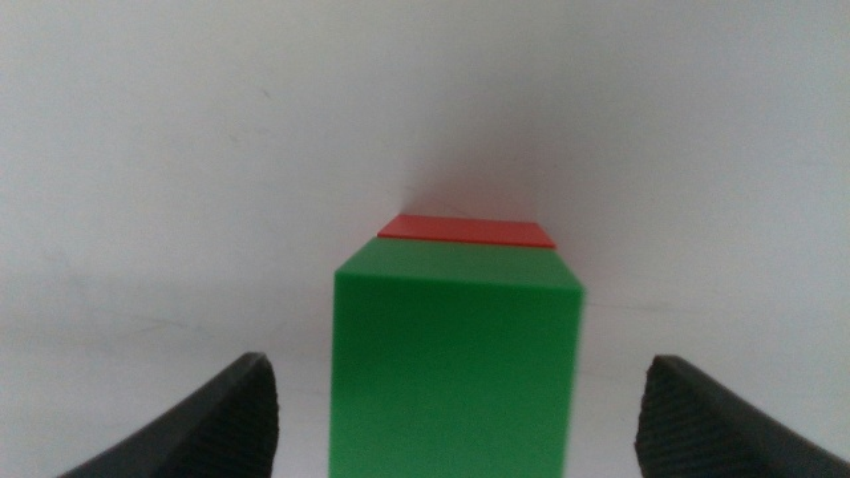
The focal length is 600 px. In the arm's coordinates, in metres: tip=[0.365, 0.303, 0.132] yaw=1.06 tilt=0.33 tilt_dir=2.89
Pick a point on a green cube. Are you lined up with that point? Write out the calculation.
Green cube: at (456, 357)
Where the gripper would land: (453, 400)
Error right in the picture ≈ 0.000 m
Error up in the picture ≈ 0.008 m
Picture right, in the arm's axes = (cos(yaw), sin(yaw)) = (cos(1.06), sin(1.06)) = (0.489, 0.872)
Picture up, in the arm's axes = (-sin(yaw), cos(yaw)) = (-0.872, 0.489)
Move = error right × picture right + error up × picture up = 0.000 × (0.489, 0.872) + 0.008 × (-0.872, 0.489) = (-0.007, 0.004) m
Goal = tip + move = (0.365, 0.303) + (-0.007, 0.004) = (0.358, 0.307) m
Length of the move = √((-0.007)² + 0.004²) = 0.008 m
Lined up (within 0.02 m)? 0.008 < 0.02, so yes
